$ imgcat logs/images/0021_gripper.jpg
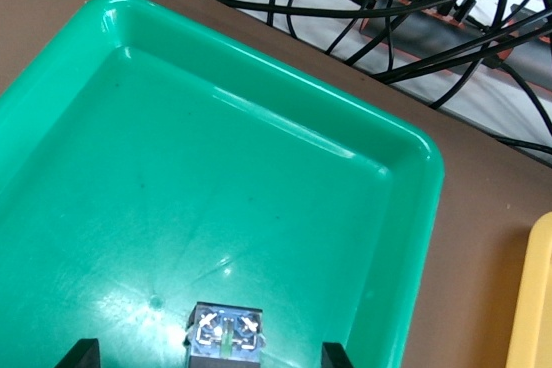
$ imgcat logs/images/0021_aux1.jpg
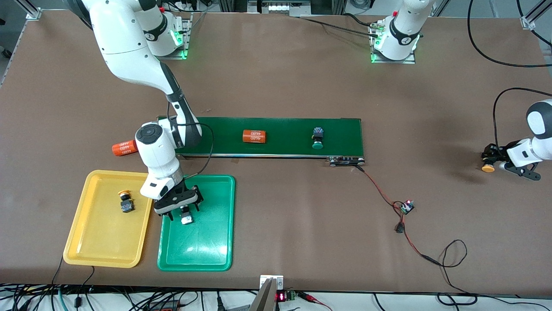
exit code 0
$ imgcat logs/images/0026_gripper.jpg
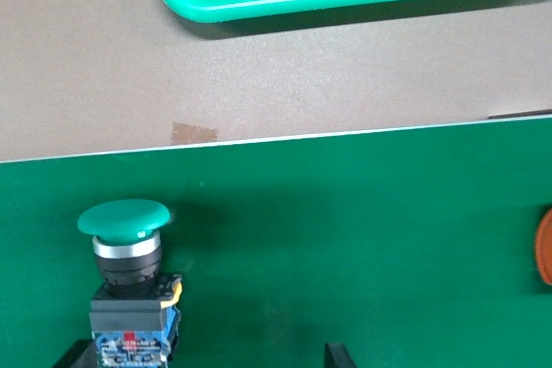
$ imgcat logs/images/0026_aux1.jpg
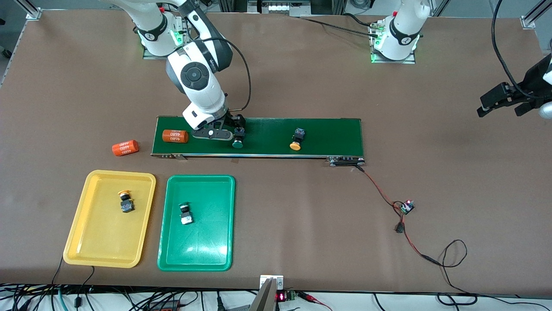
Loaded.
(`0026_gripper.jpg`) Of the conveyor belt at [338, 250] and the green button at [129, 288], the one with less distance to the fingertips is the green button.
